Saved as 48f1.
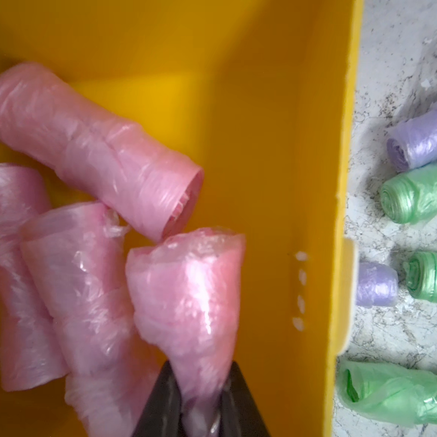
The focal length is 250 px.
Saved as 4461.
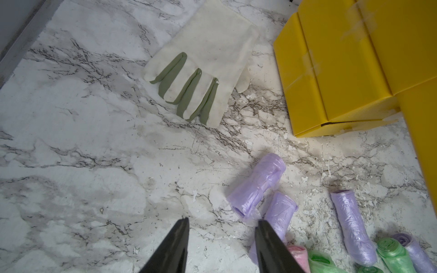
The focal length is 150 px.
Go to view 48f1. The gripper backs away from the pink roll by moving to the right.
